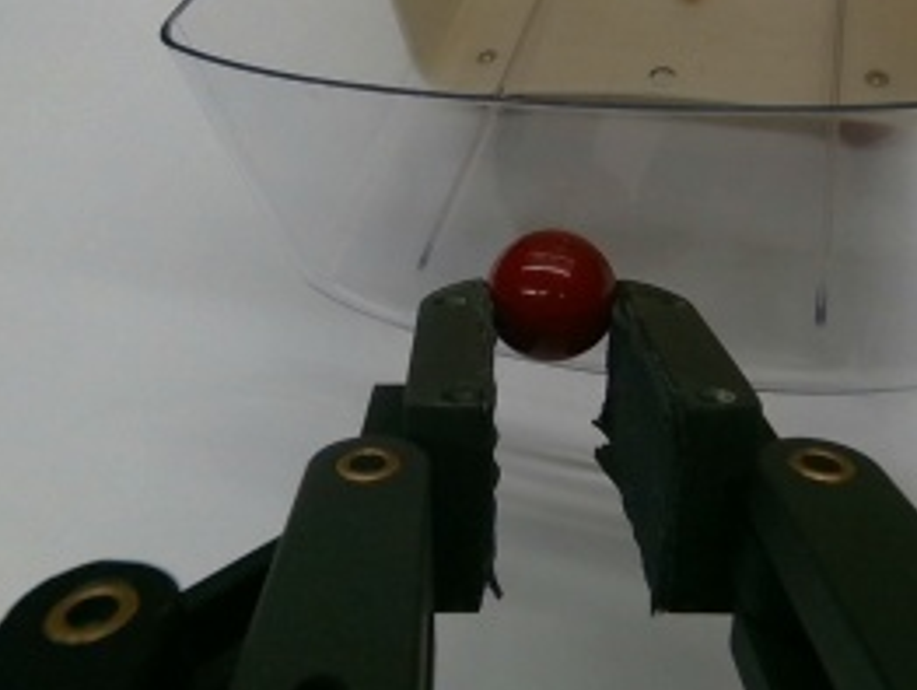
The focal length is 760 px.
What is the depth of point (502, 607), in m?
0.139
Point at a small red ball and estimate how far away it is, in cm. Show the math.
Position in the image: (547, 271)
Edges: (553, 232), (553, 359)
Size in the image = 359 - 232 = 127 px
Real size ≈ 1.8 cm
Distance from the camera = focal length · real size / size in the image = 760 · 1.8 / 127 = 10.8 cm
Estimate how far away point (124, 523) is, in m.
0.163
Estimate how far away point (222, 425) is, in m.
0.172
